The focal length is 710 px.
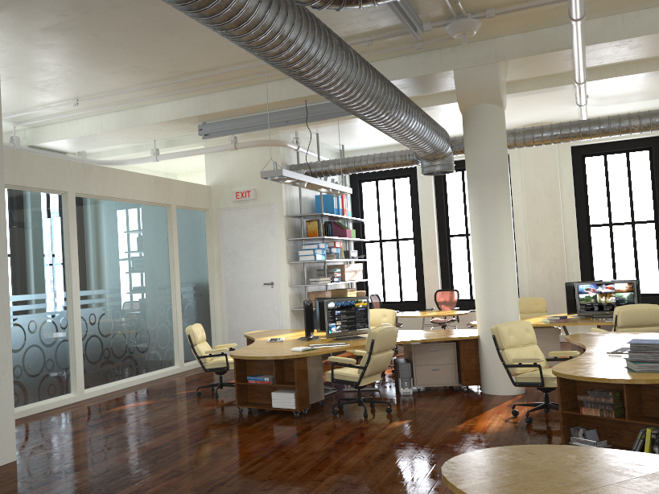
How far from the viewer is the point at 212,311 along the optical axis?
45.8 ft

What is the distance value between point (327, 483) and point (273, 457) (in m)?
0.94

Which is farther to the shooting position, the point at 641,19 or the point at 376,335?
the point at 641,19

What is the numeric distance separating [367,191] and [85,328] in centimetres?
1378

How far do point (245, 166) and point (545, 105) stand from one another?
554 centimetres

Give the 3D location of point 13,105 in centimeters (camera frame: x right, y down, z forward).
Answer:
(-474, -214, 1013)

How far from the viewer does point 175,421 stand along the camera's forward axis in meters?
8.22

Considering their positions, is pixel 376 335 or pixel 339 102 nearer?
pixel 339 102

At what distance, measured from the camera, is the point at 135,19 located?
287 inches

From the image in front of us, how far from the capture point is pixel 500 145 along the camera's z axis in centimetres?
968

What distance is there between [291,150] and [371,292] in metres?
9.21

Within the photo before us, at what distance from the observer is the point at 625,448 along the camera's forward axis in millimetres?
6425

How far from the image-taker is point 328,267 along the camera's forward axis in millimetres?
15299

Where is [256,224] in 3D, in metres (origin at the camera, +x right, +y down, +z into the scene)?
(-1.42, -0.43, 13.87)

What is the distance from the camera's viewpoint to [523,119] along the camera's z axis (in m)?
15.0

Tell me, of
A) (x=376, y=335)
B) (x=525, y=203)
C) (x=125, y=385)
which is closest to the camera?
(x=376, y=335)

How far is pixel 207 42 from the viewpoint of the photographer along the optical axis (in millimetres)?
8259

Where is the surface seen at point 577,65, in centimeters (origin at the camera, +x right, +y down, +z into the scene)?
(296, -222, 945)

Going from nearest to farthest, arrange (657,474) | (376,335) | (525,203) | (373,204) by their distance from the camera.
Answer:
(657,474)
(376,335)
(525,203)
(373,204)

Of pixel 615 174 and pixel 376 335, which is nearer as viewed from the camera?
pixel 376 335

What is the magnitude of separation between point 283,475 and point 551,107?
1020 cm

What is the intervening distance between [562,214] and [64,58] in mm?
10965

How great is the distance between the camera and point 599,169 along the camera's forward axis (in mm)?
22816
